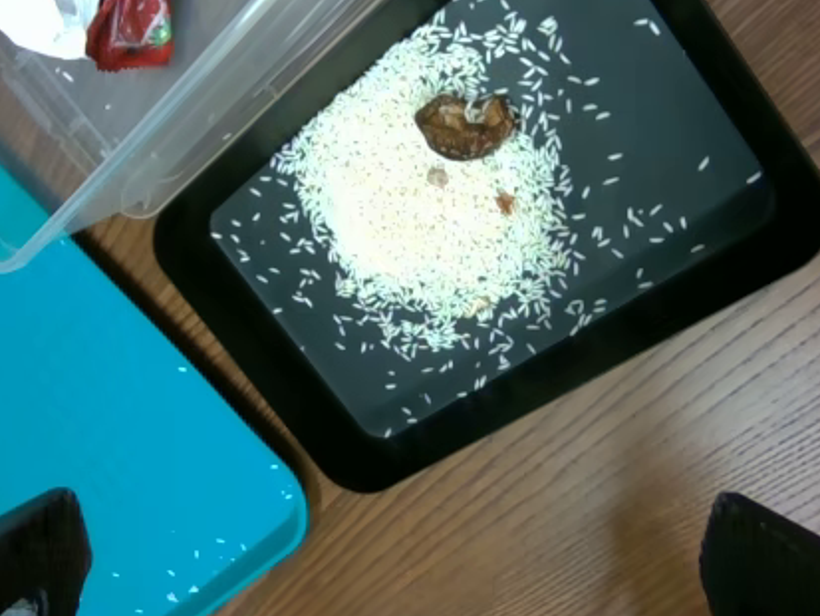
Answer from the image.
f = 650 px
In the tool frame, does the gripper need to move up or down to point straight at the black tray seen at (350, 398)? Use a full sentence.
In the gripper frame, the vertical direction toward the black tray seen at (350, 398) is down.
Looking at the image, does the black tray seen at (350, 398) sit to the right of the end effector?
no
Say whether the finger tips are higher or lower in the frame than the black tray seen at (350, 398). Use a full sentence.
In the frame, the finger tips appear lower than the black tray seen at (350, 398).
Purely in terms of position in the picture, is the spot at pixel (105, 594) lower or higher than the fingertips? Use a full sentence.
The spot at pixel (105, 594) is lower in the picture.
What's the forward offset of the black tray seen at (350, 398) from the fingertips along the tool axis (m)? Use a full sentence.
Along the tool axis, the black tray seen at (350, 398) sits beyond the tool tip by 0.246 m.
